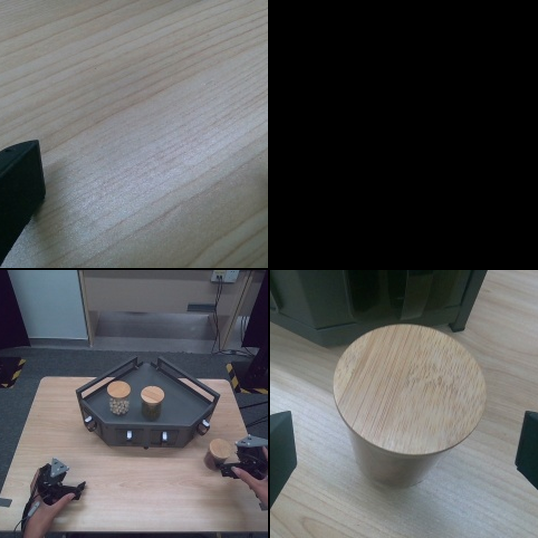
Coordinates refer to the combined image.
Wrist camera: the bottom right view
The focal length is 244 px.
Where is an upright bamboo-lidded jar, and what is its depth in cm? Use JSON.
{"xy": [408, 390], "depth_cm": 9.8}
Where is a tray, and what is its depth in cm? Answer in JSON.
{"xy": [316, 304], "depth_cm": 16.6}
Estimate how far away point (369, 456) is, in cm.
10.6
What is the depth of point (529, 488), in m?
0.161
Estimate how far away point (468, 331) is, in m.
0.228
